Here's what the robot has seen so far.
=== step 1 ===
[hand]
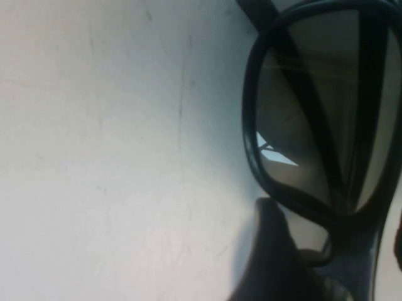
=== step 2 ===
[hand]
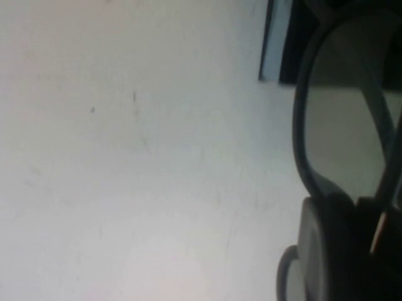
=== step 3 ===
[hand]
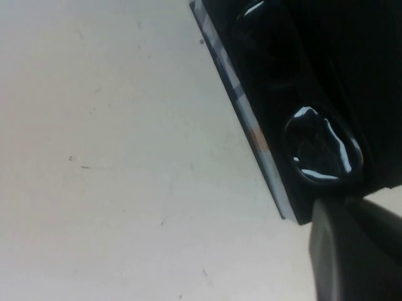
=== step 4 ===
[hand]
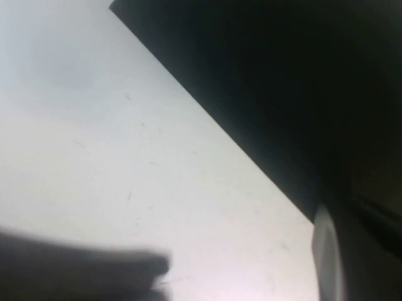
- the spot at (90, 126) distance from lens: 20.5cm
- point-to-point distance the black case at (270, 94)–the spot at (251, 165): 3.5cm
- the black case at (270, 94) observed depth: 16.4cm
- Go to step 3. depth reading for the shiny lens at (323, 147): 24.5cm
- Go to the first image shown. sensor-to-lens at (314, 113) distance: 11.9cm
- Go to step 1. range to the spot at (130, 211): 13.0cm
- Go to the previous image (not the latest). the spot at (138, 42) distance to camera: 27.2cm
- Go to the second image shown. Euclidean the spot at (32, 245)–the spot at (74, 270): 2.9cm
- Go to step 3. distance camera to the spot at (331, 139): 24.4cm
